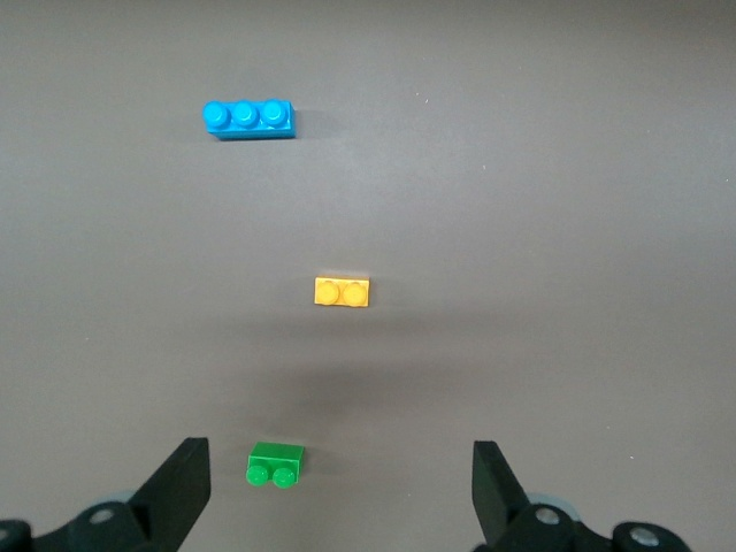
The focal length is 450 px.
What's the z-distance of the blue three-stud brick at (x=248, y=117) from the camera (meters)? 0.486 m
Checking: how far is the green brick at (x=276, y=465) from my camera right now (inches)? 21.6 in
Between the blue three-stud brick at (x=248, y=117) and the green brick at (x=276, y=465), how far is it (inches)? 16.2 in
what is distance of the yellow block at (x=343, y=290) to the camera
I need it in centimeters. 52.2 cm
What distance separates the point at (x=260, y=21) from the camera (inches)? 20.3 in
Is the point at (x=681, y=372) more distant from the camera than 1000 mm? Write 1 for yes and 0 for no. 0
